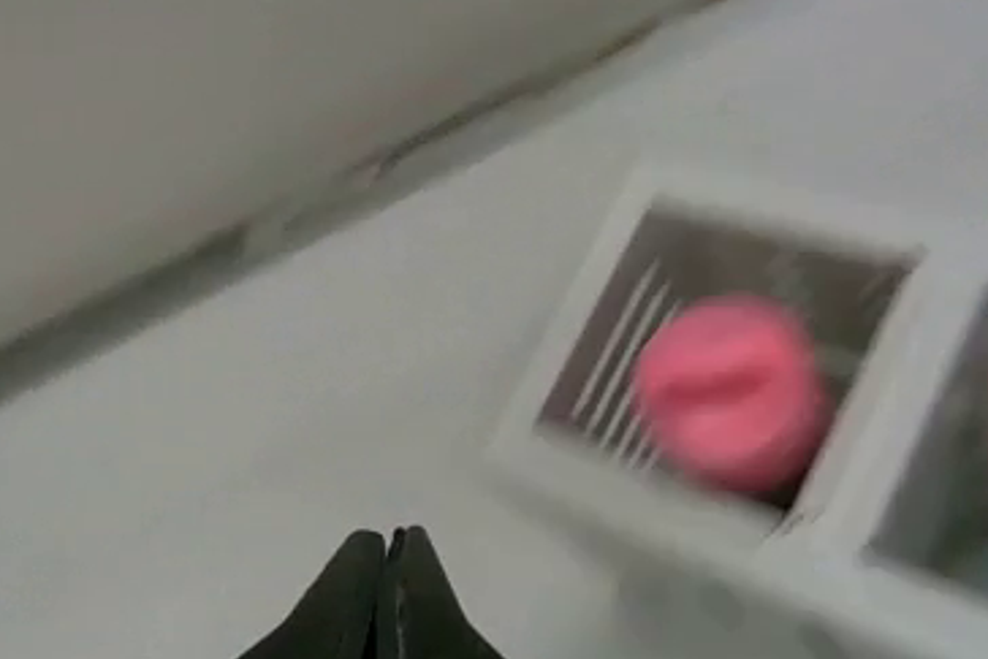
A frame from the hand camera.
**If this photo were printed on thin paper, held up to a light and viewed from the back, on which side would the white organizer near (842, 592) be: left or right?**
Left

**Where would you grab the white organizer near (842, 592), its right or left side, to pull it out toward the nearest side edge of the image?**
Right

